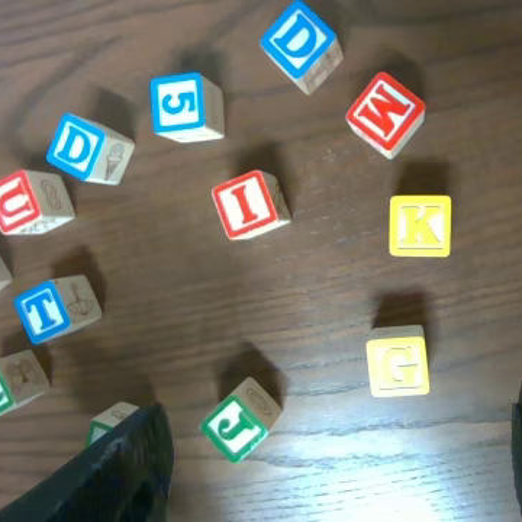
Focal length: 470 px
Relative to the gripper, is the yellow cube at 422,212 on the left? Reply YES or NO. NO
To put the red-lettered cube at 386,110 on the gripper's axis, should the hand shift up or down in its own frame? up
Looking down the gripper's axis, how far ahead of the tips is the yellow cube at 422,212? 15.2 centimeters
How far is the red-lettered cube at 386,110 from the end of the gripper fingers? 18.0 centimeters
